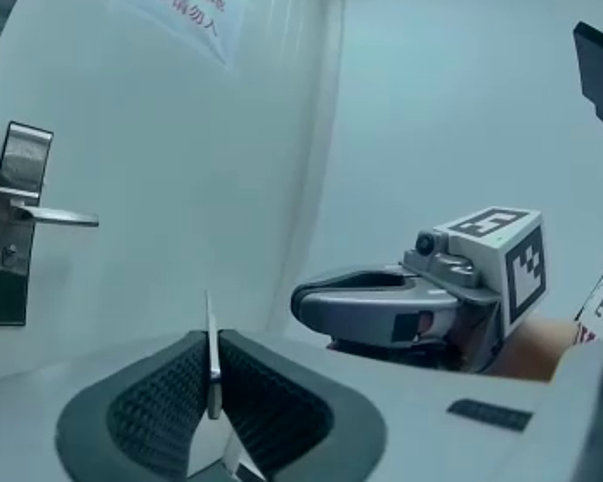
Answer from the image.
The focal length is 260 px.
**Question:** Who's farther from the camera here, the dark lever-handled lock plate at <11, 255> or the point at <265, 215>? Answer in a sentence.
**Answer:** The point at <265, 215> is farther.

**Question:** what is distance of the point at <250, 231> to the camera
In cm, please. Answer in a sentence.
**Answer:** Its depth is about 73.9 centimeters.

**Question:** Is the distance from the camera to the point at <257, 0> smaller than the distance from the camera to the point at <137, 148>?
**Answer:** nope

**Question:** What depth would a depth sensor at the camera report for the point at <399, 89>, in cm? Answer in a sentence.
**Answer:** It's roughly 81.5 centimeters from the lens.

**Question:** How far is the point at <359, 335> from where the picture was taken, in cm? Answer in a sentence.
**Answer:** The point at <359, 335> sits about 16.9 centimeters away.

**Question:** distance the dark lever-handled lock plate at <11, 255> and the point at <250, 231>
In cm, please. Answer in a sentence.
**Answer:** They're about 57.8 centimeters apart.

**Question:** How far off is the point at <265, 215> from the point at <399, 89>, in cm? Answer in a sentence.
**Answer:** It's about 61.2 centimeters.

